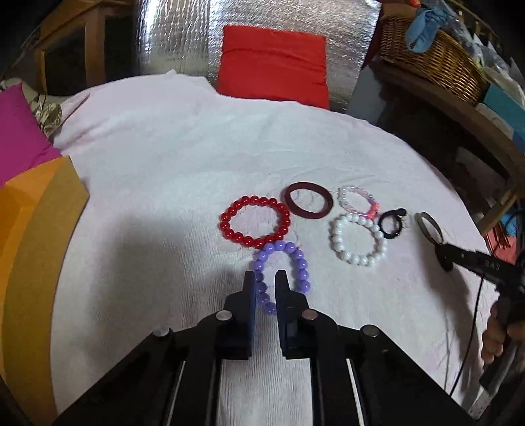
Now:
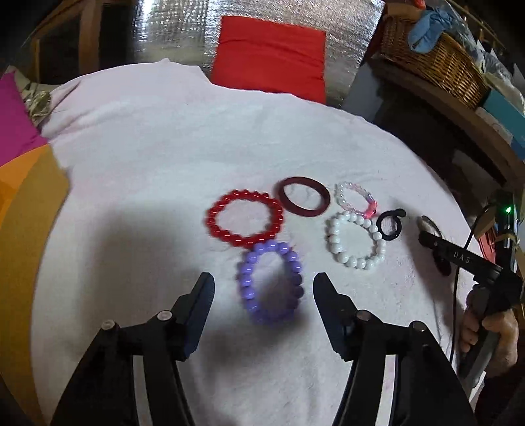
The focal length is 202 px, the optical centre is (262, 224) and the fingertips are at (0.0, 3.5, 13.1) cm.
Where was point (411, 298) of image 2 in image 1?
[413, 295]
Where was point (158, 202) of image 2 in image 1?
[173, 209]
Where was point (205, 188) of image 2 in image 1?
[217, 196]
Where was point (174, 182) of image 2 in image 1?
[188, 190]
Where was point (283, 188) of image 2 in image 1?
[290, 194]
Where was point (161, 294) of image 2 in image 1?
[178, 295]
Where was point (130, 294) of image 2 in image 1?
[148, 295]
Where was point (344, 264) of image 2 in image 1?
[346, 261]
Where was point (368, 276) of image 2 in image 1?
[369, 272]
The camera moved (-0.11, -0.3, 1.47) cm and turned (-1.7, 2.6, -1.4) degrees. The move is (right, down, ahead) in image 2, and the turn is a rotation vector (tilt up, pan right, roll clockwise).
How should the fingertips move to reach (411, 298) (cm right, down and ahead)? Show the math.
In image 1: (413, 295)
Lens distortion: significant, but it mostly cancels in the depth
Without the rotation = (413, 295) rotated by (1.7, -2.6, 1.4) degrees = (396, 290)
Parallax in x = 396 - 411 = -15 px
Pixels from centre = 396 - 262 = 134 px
Depth = (focal length · move right - pixels from centre · move ahead) / parallax = (202 · (-0.11) - 134 · 1.47) / (-15) = (-22.22 - 196.98) / (-15) = -219.2 / (-15) = 14.6 cm
Right of the camera ≈ 14.5 cm
Down from the camera ≈ 7.2 cm
Offset = (right, down, depth) - fingertips = (14.5, 7.2, 14.6) - (0.0, 3.5, 13.1) = (14.5, 3.7, 1.5) cm
Is that point where the fingertips would close? no
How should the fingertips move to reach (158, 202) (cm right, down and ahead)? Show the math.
In image 1: (173, 209)
Lens distortion: too large to triangulate
Depth ≈ 16.1 cm
Right of the camera ≈ -9.2 cm
Down from the camera ≈ -2.0 cm
Offset = (right, down, depth) - fingertips = (-9.2, -2.0, 16.1) - (0.0, 3.5, 13.1) = (-9.2, -5.5, 3.0) cm
Is that point where the fingertips would close? no
